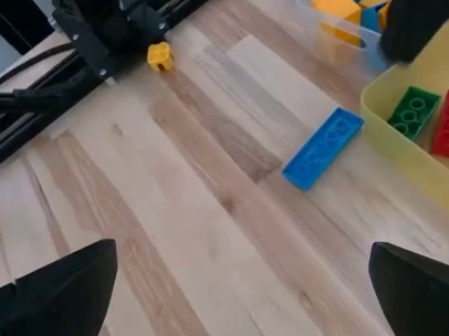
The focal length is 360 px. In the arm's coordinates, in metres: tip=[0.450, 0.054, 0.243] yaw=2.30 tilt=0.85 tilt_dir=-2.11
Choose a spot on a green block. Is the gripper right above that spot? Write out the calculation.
Green block: pixel (409, 108)
Spot straight below the gripper: (312, 328)
Gap right in the picture ≈ 0.118 m
Gap up in the picture ≈ 0.201 m
Picture right, in the arm's axes = (cos(yaw), sin(yaw)) = (cos(2.30), sin(2.30)) = (-0.666, 0.746)
Picture up, in the arm's axes = (-sin(yaw), cos(yaw)) = (-0.746, -0.666)
Move = gap right × picture right + gap up × picture up = 0.118 × (-0.666, 0.746) + 0.201 × (-0.746, -0.666) = (-0.229, -0.046) m
New position = tip + move = (0.450, 0.054) + (-0.229, -0.046) = (0.221, 0.008) m
Distance to move = √((-0.229)² + (-0.046)²) = 0.234 m
Lined up (within 0.02 m)? 0.234 ≥ 0.02, so no
